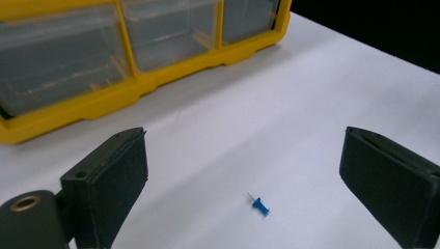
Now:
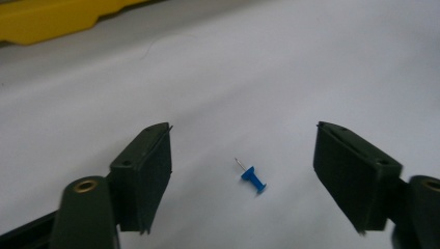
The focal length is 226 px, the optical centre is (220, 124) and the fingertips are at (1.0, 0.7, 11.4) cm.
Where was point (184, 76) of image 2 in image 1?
[204, 134]
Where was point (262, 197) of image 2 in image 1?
[267, 218]
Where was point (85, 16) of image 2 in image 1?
[131, 96]
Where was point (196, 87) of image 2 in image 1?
[214, 142]
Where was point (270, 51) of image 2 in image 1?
[266, 110]
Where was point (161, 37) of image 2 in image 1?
[186, 106]
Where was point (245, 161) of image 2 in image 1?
[253, 194]
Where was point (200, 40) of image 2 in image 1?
[214, 107]
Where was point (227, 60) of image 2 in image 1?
[236, 120]
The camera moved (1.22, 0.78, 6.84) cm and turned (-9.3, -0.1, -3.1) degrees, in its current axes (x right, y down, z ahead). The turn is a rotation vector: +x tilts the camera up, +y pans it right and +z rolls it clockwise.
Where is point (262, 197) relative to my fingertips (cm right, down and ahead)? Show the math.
Match in image 1: (267, 218)
Lens distortion: small
Corrected for the turn = (267, 218) rotated by (9.3, 0.1, 3.1) degrees = (261, 180)
Parallax in y = 180 - 197 = -17 px
Pixels from centre = 180 - 124 = 56 px
Depth = (focal length * move down - pixels from centre * move ahead) / parallax = (226 * 0.78 - 56 * 6.84) / (-17) = (176.28 - 383.04) / (-17) = -206.76 / (-17) = 12.2 cm
Right of the camera = (x - centre x) * depth / focal length = (262 - 220) * 12.2 / 226 = 2.3 cm
Down from the camera = (y - centre y) * depth / focal length = (197 - 124) * 12.2 / 226 = 3.9 cm
Offset = (right, down, depth) - fingertips = (2.3, 3.9, 12.2) - (1.0, 0.7, 11.4) = (1.3, 3.2, 0.8) cm
Between the fingers? no
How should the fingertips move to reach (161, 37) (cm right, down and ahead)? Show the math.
Match in image 1: (186, 106)
Lens distortion: small
Corrected for the turn = (186, 106) rotated by (9.3, 0.1, 3.1) degrees = (188, 66)
Parallax in y = 66 - 37 = 29 px
Pixels from centre = 66 - 124 = -58 px
Depth = (focal length * move down - pixels from centre * move ahead) / parallax = (226 * 0.78 - (-58) * 6.84) / 29 = (176.28 - (-396.72)) / 29 = 573 / 29 = 19.8 cm
Right of the camera = (x - centre x) * depth / focal length = (161 - 220) * 19.8 / 226 = -5.2 cm
Down from the camera = (y - centre y) * depth / focal length = (37 - 124) * 19.8 / 226 = -7.6 cm
Offset = (right, down, depth) - fingertips = (-5.2, -7.6, 19.8) - (1.0, 0.7, 11.4) = (-6.2, -8.3, 8.4) cm
Between the fingers? no
